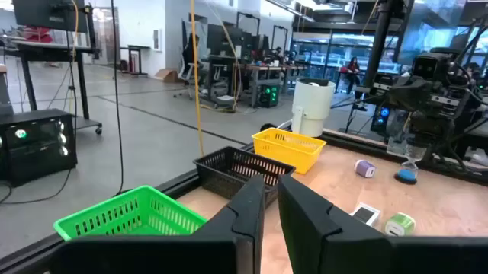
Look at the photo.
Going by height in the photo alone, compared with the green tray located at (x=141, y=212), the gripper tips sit higher.
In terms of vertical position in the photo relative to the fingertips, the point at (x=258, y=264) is further down.
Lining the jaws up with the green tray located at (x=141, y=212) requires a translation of 0.151 m to the left and 0.149 m down.
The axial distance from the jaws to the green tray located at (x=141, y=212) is 0.179 m.
